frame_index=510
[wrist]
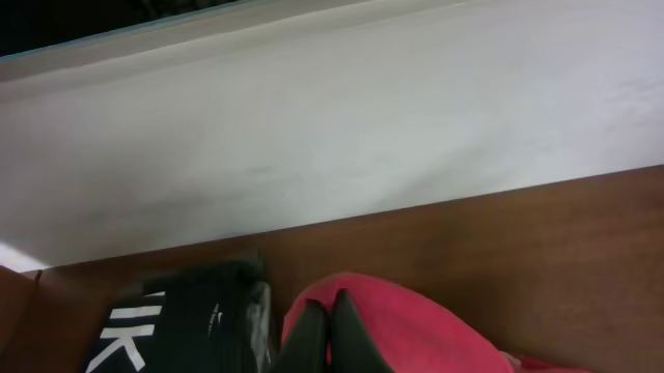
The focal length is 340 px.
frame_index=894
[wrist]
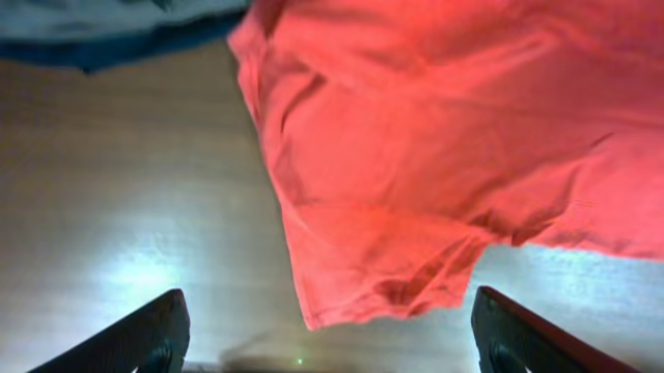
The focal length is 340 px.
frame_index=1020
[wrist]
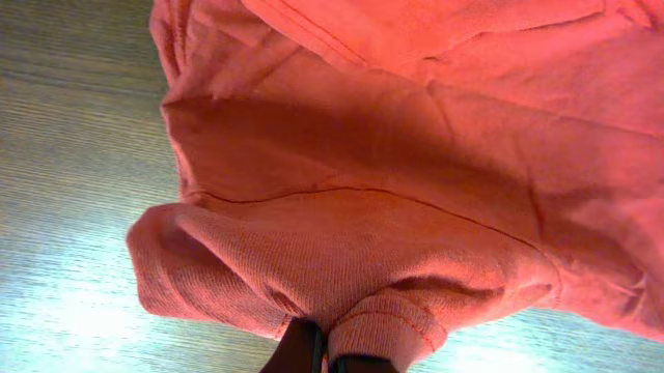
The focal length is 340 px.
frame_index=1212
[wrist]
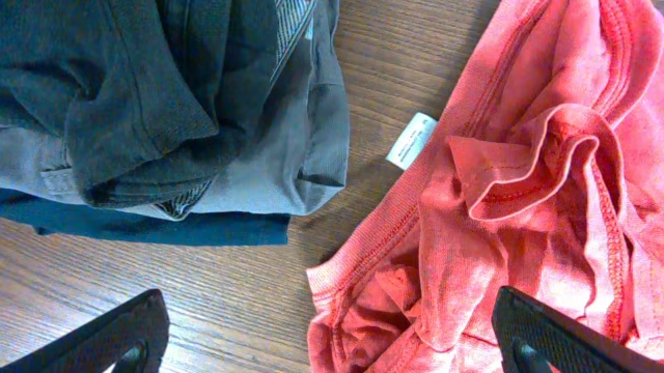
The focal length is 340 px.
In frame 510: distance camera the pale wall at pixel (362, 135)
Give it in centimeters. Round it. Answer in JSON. {"result_cm": 47}
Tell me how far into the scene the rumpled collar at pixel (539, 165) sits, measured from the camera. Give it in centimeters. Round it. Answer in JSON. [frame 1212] {"result_cm": 15}
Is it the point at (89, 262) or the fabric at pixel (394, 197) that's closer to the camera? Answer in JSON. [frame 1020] {"result": "fabric at pixel (394, 197)"}
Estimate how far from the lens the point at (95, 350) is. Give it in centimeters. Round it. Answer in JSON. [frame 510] {"result_cm": 48}
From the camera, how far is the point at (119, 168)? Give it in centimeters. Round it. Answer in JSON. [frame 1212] {"result_cm": 11}
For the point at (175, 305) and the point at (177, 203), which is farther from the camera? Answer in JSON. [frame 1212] {"result": "point at (175, 305)"}
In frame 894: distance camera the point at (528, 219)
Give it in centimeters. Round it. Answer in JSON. {"result_cm": 34}
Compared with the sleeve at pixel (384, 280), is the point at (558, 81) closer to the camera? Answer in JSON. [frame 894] {"result": true}
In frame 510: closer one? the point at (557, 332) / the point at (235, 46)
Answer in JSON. {"result": "point at (235, 46)"}
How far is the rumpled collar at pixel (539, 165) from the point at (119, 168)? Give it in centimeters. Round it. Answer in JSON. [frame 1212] {"result_cm": 17}
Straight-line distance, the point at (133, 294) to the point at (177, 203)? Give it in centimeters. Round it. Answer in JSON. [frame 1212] {"result_cm": 10}
